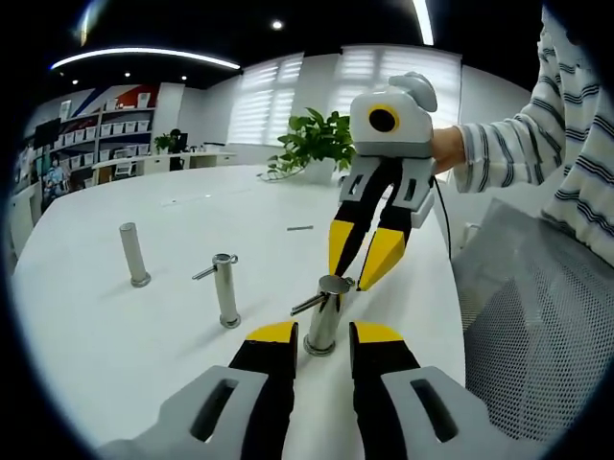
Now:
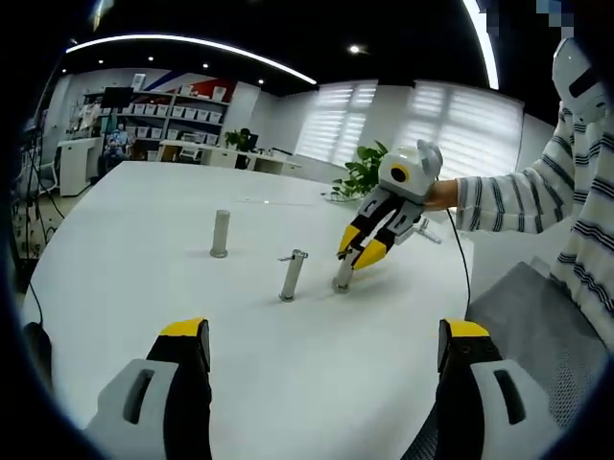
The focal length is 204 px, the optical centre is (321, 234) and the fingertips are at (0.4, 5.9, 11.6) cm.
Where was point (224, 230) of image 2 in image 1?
[135, 249]
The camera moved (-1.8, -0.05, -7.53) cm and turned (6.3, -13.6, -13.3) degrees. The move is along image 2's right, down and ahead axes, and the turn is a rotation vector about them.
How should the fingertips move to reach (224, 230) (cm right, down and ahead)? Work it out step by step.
Same point in image 1: (135, 249)
Lens distortion: too large to triangulate
Depth ≈ 25.2 cm
Right of the camera ≈ -13.0 cm
Down from the camera ≈ -0.5 cm
Offset = (right, down, depth) - fingertips = (-13.0, -0.5, 25.2) - (0.4, 5.9, 11.6) = (-13.4, -6.4, 13.6) cm
Between the fingers? no
